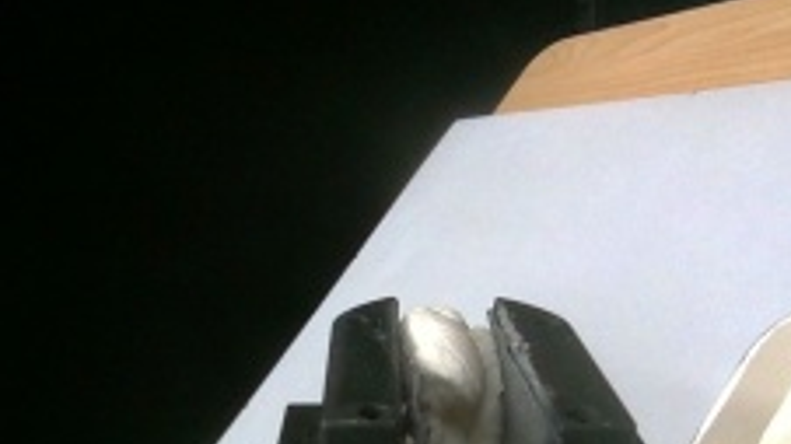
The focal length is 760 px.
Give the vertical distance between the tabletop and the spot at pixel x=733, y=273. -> 0.0 cm
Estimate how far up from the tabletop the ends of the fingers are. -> 15.4 cm
